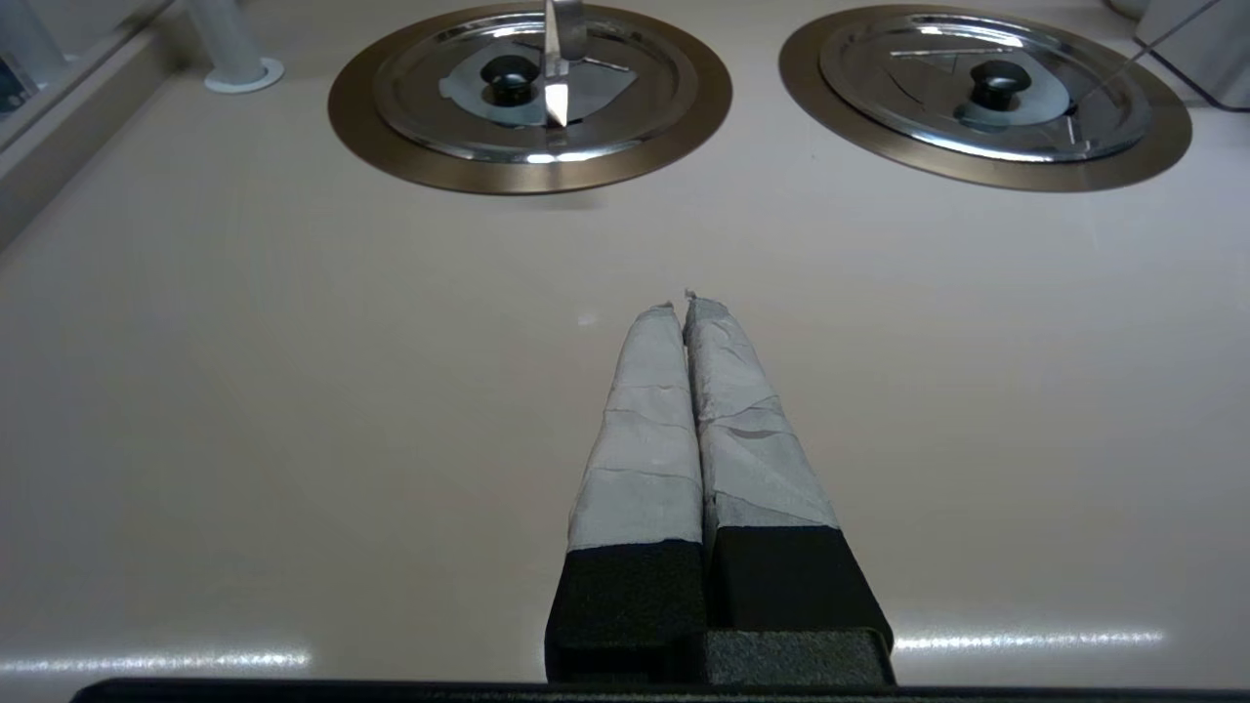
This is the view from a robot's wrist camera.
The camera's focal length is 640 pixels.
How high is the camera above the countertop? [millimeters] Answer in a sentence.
The lens's height over the countertop is 242 mm.
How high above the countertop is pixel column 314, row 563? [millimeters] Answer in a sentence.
Relative to the countertop, the height of pixel column 314, row 563 is 0 mm.
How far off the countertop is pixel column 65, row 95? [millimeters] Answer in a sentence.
Measured up from the countertop, pixel column 65, row 95 is at 22 mm.
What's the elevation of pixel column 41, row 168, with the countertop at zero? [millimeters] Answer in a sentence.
Measured up from the countertop, pixel column 41, row 168 is at 15 mm.
